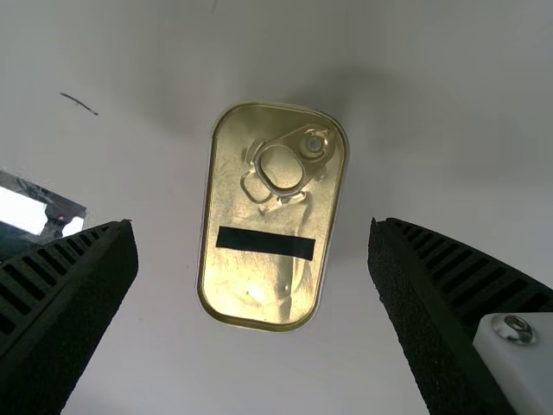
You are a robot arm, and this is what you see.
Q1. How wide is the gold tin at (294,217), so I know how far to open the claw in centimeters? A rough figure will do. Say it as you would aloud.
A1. six centimetres

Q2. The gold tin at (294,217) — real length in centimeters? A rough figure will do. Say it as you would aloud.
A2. ten centimetres

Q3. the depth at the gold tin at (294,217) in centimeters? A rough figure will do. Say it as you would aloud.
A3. fifteen centimetres

